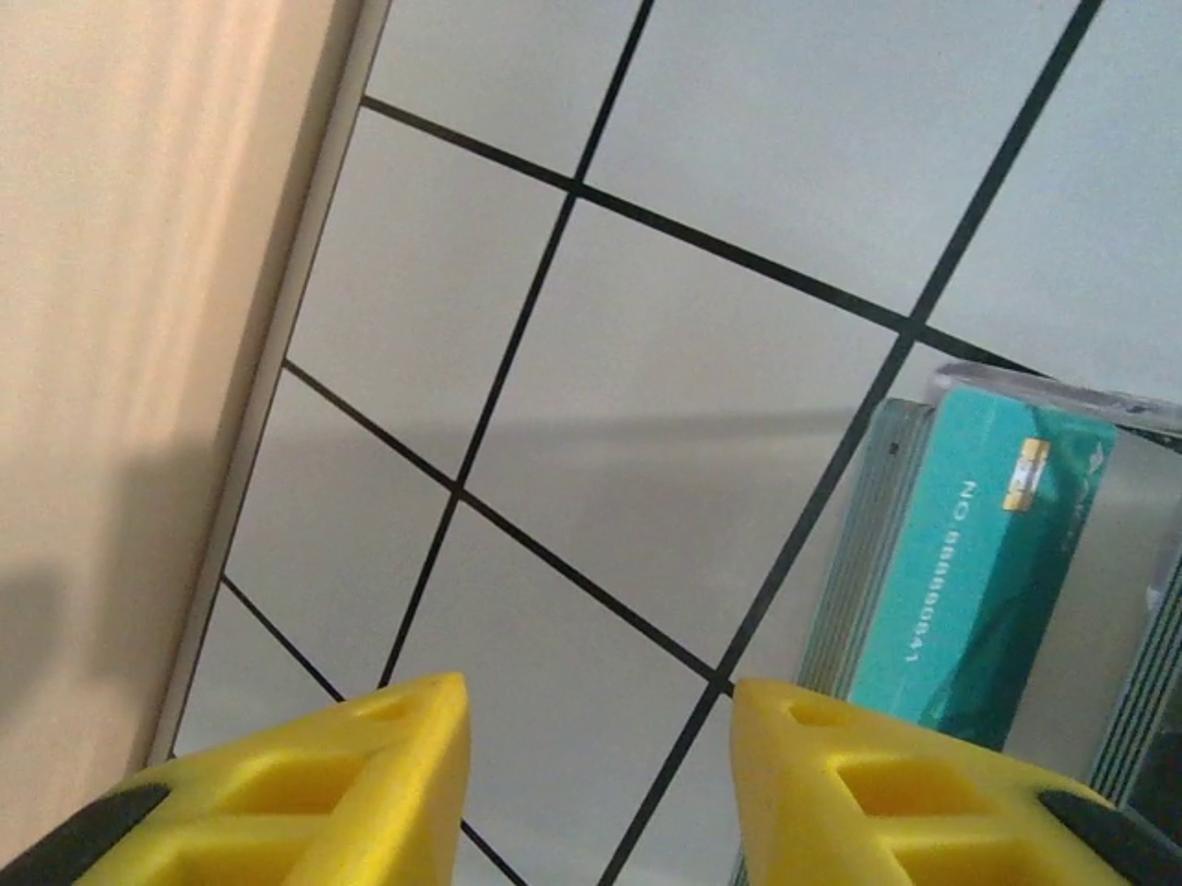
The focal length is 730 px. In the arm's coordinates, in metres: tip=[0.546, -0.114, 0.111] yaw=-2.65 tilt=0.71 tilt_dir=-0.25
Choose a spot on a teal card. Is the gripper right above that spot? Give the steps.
Teal card: at (970, 563)
Where the gripper would land: (812, 586)
Offset right in the picture ≈ 0.039 m
Offset up in the picture ≈ 0.018 m
Picture right, in the arm's axes = (cos(yaw), sin(yaw)) = (cos(-2.65), sin(-2.65)) = (-0.882, -0.472)
Picture up, in the arm's axes = (-sin(yaw), cos(yaw)) = (0.472, -0.882)
Move = offset right × picture right + offset up × picture up = 0.039 × (-0.882, -0.472) + 0.018 × (0.472, -0.882) = (-0.026, -0.034) m
New position = tip + move = (0.546, -0.114) + (-0.026, -0.034) = (0.520, -0.148) m
Length of the move = √((-0.026)² + (-0.034)²) = 0.043 m
Lined up (within 0.02 m)? 0.043 ≥ 0.02, so no
